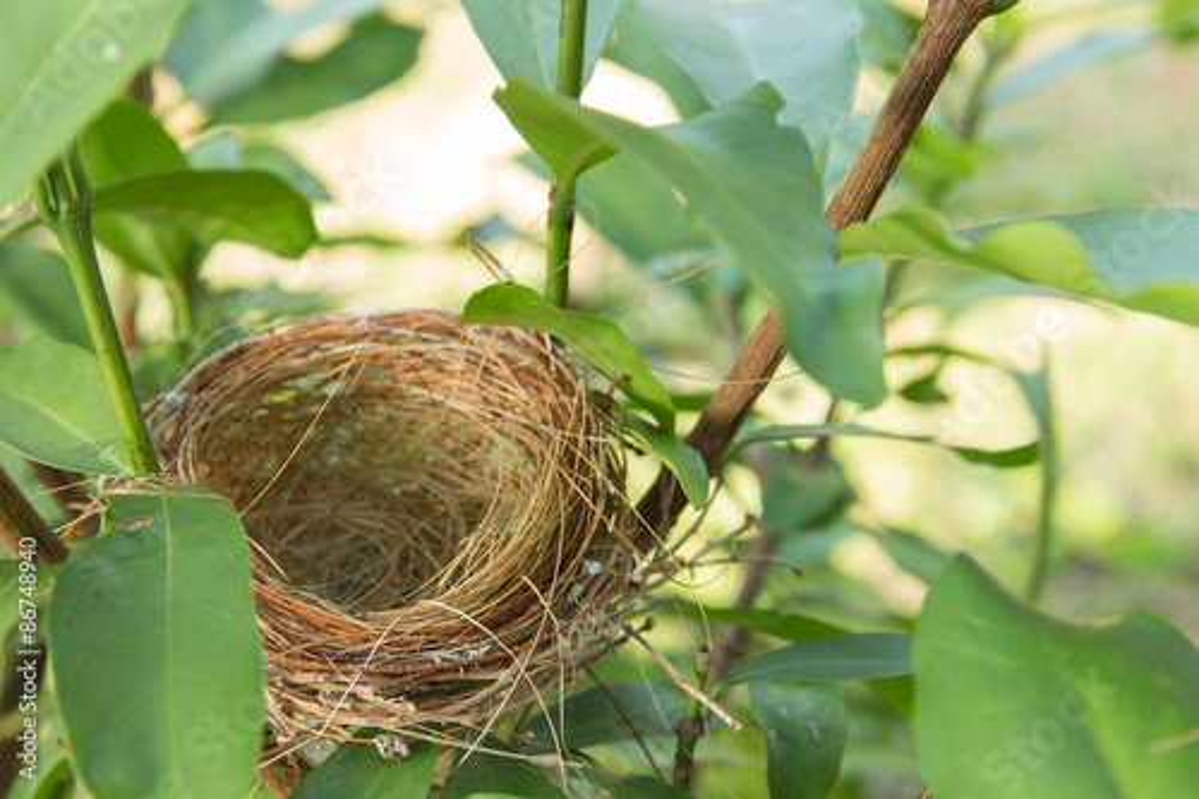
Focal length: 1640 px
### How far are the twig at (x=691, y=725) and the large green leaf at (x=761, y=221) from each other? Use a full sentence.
distance from the twig at (x=691, y=725) to the large green leaf at (x=761, y=221) is roughly 123mm

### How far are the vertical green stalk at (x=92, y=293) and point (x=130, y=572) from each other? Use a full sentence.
distance from the vertical green stalk at (x=92, y=293) to point (x=130, y=572) is roughly 47mm

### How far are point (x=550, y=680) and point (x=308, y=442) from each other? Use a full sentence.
distance from point (x=550, y=680) to point (x=308, y=442) is roughly 111mm

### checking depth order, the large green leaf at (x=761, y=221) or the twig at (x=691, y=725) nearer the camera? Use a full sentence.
Comparing how far the large green leaf at (x=761, y=221) and the twig at (x=691, y=725) are from the camera, the nearer is the large green leaf.

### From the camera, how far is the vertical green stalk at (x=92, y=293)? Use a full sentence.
The vertical green stalk at (x=92, y=293) lies at roughly 271mm from the camera.

